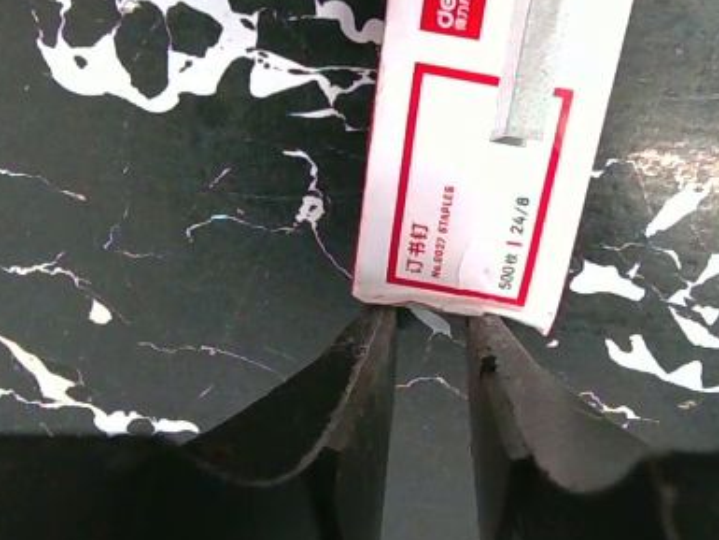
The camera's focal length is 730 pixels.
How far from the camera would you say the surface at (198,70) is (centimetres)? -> 14.0
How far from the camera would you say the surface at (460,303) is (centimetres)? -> 13.6
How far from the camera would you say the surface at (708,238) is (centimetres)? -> 13.3
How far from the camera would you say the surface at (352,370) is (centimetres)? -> 10.6
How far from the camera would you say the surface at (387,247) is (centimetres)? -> 13.5
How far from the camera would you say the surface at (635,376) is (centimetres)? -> 15.0
